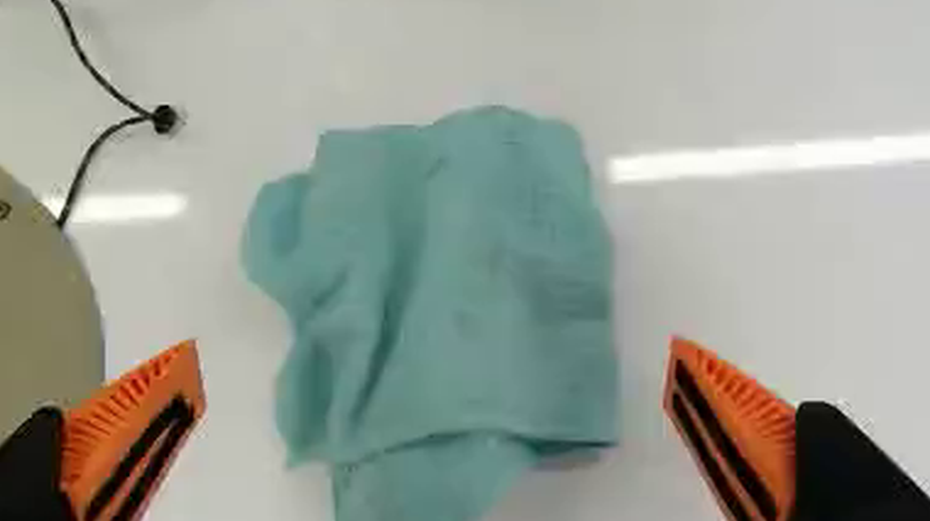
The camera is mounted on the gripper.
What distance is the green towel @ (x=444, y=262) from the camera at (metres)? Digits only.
0.278
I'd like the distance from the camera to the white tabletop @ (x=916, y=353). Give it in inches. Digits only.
11.5
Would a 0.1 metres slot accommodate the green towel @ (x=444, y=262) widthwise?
no
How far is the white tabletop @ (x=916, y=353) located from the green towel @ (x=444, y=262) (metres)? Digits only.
0.245
